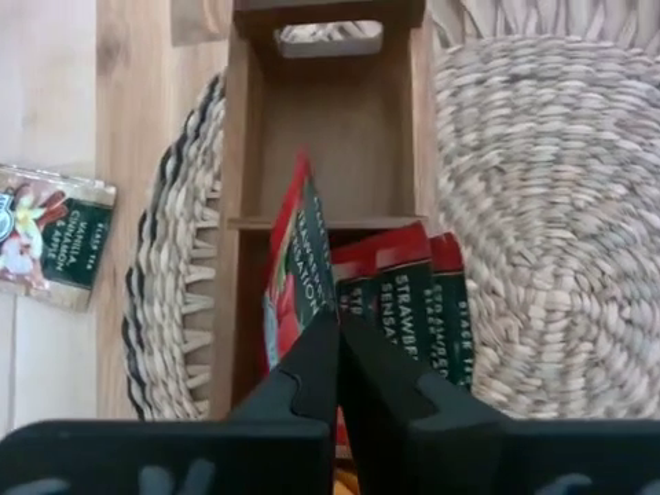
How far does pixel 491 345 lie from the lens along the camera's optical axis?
19.7 cm

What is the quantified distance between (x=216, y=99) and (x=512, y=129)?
14.3 centimetres

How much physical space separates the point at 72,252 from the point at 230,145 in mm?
110

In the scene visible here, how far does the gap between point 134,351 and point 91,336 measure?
2.6 cm

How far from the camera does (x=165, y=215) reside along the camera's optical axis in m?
0.213

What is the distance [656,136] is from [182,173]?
0.218 meters

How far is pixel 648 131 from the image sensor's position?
0.209 meters

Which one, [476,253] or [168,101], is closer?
[476,253]

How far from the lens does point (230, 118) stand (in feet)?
0.550

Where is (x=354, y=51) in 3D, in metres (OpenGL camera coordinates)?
(0.010, 0.081, -0.186)

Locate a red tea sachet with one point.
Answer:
(294, 268)

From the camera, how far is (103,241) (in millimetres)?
216

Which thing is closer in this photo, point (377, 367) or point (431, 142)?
point (377, 367)

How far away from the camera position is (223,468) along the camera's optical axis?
3.6cm

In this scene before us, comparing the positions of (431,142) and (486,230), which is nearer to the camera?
(431,142)

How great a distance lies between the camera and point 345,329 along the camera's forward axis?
0.096 metres

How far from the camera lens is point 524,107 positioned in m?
0.214

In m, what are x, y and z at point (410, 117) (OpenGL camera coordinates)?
(0.029, 0.048, -0.167)
